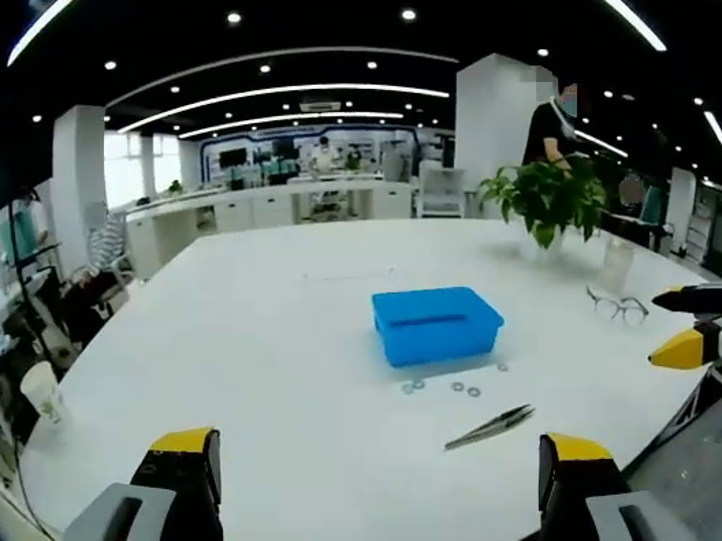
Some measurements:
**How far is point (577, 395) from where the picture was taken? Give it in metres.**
That's 0.268 m.

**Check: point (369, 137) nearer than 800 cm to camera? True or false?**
true

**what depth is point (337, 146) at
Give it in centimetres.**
Approximately 554.7 cm.

